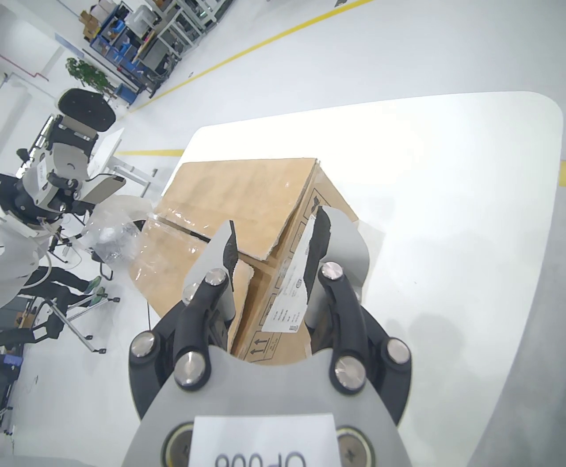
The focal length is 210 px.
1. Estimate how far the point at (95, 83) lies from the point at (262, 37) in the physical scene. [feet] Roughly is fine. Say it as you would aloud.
thirteen feet
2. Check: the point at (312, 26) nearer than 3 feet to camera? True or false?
false
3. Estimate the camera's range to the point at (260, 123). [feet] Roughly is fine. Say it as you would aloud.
two feet
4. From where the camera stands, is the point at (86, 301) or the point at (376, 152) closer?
the point at (376, 152)
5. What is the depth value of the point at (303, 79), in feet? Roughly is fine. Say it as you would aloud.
five feet
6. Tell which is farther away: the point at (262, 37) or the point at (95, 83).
the point at (95, 83)
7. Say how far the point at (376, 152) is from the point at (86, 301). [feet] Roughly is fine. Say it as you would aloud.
nine feet
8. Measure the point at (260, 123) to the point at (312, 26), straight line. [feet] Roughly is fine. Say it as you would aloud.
seven feet
